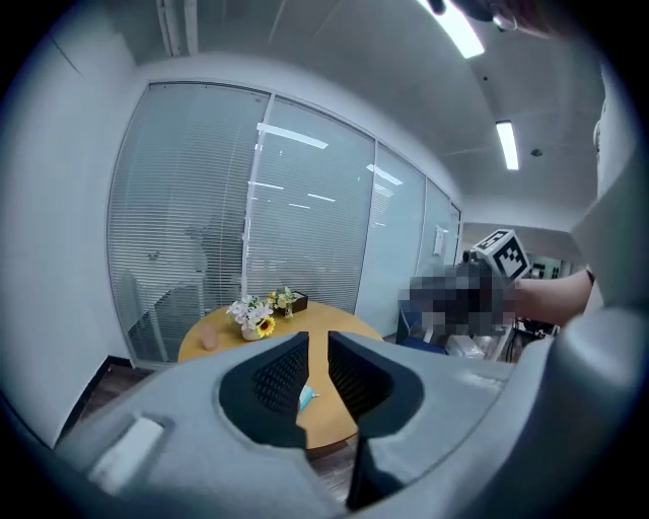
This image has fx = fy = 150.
In this picture, how far from the camera is the pouch near (x=305, y=396)?
=> 15.2 inches.
Which has the larger distance to the camera, point (x=375, y=181) or point (x=179, y=254)?
=> Point (x=375, y=181).
How far from the camera would you say point (x=388, y=362) is?
=> 2.5 inches.
I need to know: is point (x=261, y=344) over 2 inches from the camera? True or false?
=> True.
Judging by depth only, is point (x=208, y=213) nearer to the viewer than point (x=288, y=386)? True or false?
=> False.
the depth at point (x=232, y=207)?
=> 37.8 inches.
Estimate the distance that separates point (x=208, y=213) and the pouch near (x=305, y=396).
=> 45.8 inches.
Work out how far point (x=261, y=344) is from point (x=288, y=386).
=> 1.4 inches.
